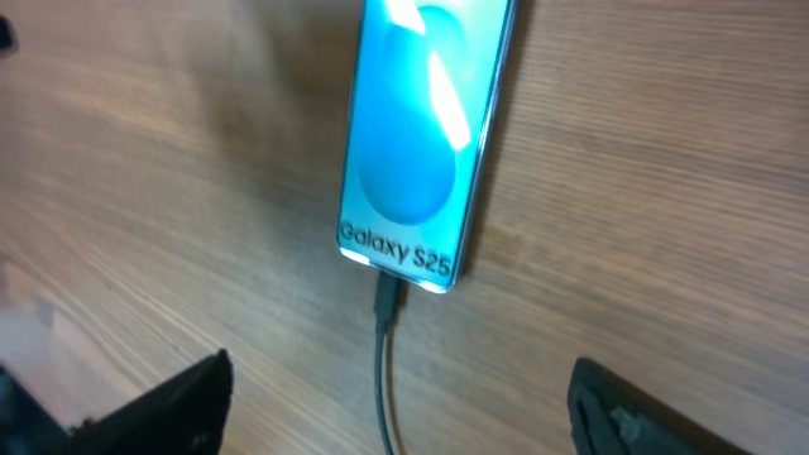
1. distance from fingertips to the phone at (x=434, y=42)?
That's about 131 millimeters.
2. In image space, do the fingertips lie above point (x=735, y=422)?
Yes.
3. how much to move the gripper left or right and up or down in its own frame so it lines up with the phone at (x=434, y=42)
The gripper should go 13 millimeters to the right and 70 millimeters up.
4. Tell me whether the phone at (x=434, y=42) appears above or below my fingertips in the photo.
In the photo, the phone at (x=434, y=42) is above the fingertips.
